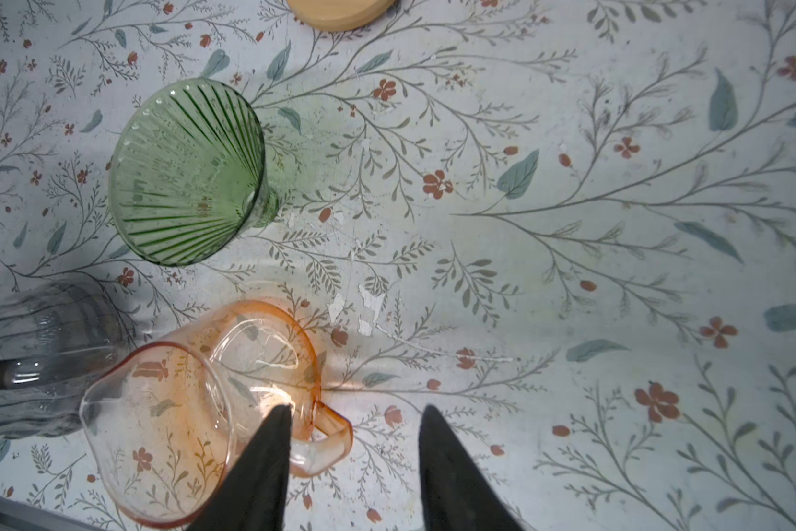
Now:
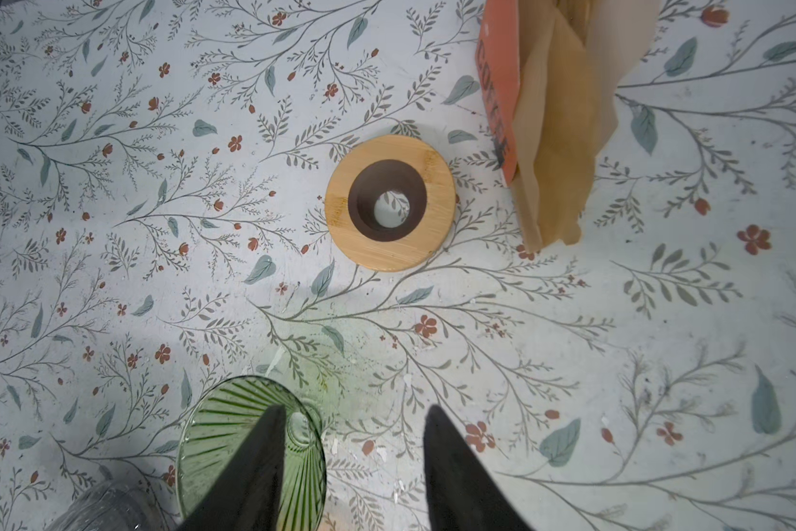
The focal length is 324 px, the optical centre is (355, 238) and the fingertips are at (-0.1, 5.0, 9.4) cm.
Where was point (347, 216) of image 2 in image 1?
out of view
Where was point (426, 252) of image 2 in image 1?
out of view
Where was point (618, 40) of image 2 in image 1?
out of view
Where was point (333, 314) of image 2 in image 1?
[289, 95]
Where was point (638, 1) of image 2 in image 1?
out of view
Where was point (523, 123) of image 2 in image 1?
out of view
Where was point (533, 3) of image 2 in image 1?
out of view
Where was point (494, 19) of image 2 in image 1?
out of view
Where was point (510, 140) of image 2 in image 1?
out of view
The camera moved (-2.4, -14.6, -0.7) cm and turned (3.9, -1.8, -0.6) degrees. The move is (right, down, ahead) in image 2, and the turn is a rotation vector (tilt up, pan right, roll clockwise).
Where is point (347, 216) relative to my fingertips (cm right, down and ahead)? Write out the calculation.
Match in image 1: out of view, so can't triangulate
Estimated depth ~ 24.9 cm
Right of the camera = (x - centre x) * depth / focal length = (347 - 355) * 24.9 / 324 = -0.6 cm
Down from the camera = (y - centre y) * depth / focal length = (216 - 238) * 24.9 / 324 = -1.7 cm
Offset = (right, down, depth) - fingertips = (-0.6, -1.7, 24.9) - (-0.1, 5.0, 9.4) = (-0.5, -6.7, 15.5) cm
Between the fingers? no
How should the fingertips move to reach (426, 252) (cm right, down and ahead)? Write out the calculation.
Match in image 1: out of view, so can't triangulate
Estimated depth ~ 22.8 cm
Right of the camera = (x - centre x) * depth / focal length = (426 - 355) * 22.8 / 324 = 5.0 cm
Down from the camera = (y - centre y) * depth / focal length = (252 - 238) * 22.8 / 324 = 1.0 cm
Offset = (right, down, depth) - fingertips = (5.0, 1.0, 22.8) - (-0.1, 5.0, 9.4) = (5.1, -4.0, 13.4) cm
Between the fingers? no
